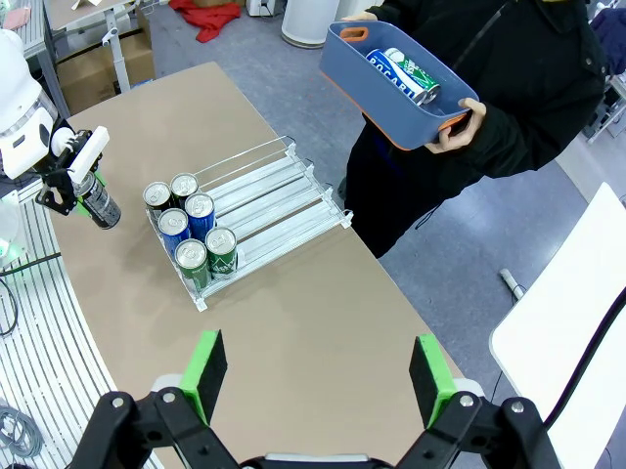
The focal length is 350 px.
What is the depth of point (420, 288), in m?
1.795
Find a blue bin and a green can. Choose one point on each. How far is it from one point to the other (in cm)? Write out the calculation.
Blue bin: pixel (409, 124), depth ≈ 54.9 cm
Green can: pixel (220, 239), depth ≈ 56.6 cm
Difference in the image plane ≈ 36.6 cm
Depth difference = 56.6 - 54.9 = 1.7 cm
Distance = sqrt(difference in the image plane^2 + depth difference^2) = sqrt(36.6^2 + 1.7^2) = 36.6 cm
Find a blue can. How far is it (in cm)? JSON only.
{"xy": [174, 230], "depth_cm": 55.5}
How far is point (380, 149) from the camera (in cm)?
92.0
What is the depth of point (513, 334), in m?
0.754
